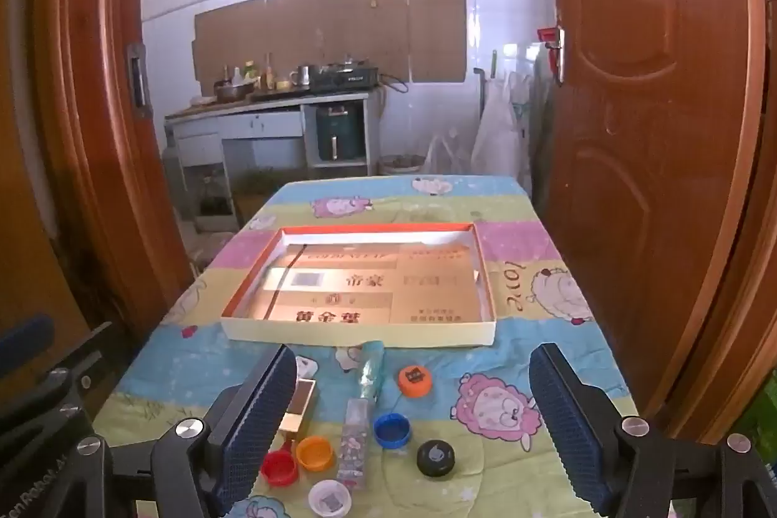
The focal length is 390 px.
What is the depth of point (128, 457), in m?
0.060
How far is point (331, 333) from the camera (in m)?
0.385
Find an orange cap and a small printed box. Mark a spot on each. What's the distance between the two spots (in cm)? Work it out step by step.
Orange cap: pixel (414, 378), depth ≈ 33.7 cm
Small printed box: pixel (396, 285), depth ≈ 48.0 cm
Difference across the image ≈ 7.5 cm
Depth difference = 48.0 - 33.7 = 14.3 cm
Total distance = sqrt(difference across the image^2 + depth difference^2) = sqrt(7.5^2 + 14.3^2) = 16.1 cm
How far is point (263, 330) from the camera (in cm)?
38.8
